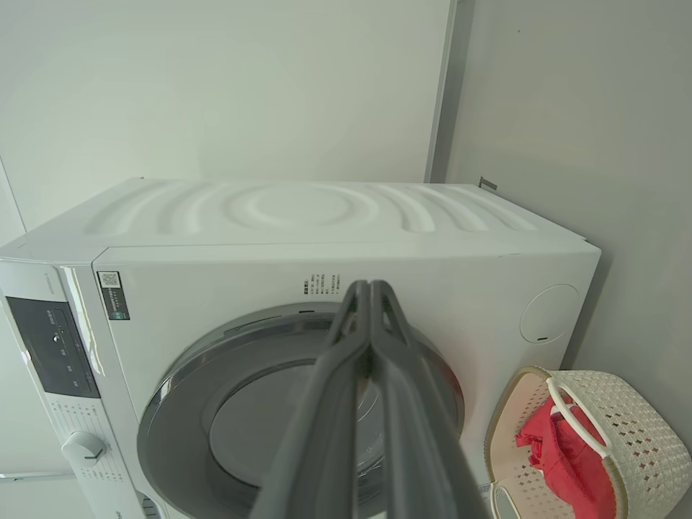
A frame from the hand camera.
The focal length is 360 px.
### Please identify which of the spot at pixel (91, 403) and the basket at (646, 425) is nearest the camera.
The basket at (646, 425).

